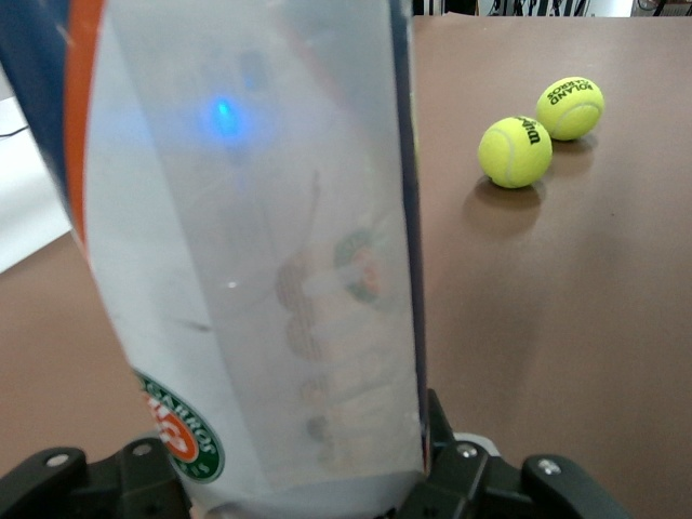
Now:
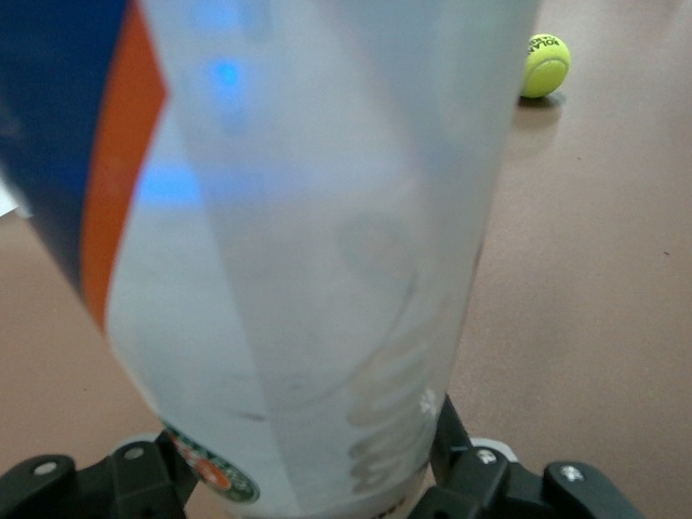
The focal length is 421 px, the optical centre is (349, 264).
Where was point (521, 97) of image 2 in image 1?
[551, 139]
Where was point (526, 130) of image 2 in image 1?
[556, 178]
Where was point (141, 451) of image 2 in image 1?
on the gripper
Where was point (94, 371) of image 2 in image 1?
[115, 439]
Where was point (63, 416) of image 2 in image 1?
hidden
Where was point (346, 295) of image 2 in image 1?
out of view
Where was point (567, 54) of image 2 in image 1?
[600, 98]
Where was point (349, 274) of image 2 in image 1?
out of view
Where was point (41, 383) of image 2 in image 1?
hidden
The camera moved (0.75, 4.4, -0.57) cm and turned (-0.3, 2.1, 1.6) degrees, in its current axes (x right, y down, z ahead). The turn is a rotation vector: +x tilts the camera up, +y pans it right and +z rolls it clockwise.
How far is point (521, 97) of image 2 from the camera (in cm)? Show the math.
In image 1: (551, 139)
Lens distortion: small
With the camera's turn undone = (551, 139) rotated by (0.3, -2.1, -1.6) degrees = (529, 133)
Shift in y = 133 - 97 = 36 px
Pixels from centre = 133 - 264 = -131 px
Depth = (focal length × move down - pixels from centre × move ahead) / shift = (421 × 4.4 - (-131) × (-0.57)) / 36 = (1852.4 - 74.67) / 36 = 1777.73 / 36 = 49.4 cm
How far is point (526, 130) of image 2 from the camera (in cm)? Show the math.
In image 1: (556, 178)
Lens distortion: small
With the camera's turn undone = (556, 178) rotated by (0.3, -2.1, -1.6) degrees = (535, 172)
Shift in y = 172 - 130 = 42 px
Pixels from centre = 172 - 264 = -92 px
Depth = (focal length × move down - pixels from centre × move ahead) / shift = (421 × 4.4 - (-92) × (-0.57)) / 42 = (1852.4 - 52.44) / 42 = 1799.96 / 42 = 42.9 cm
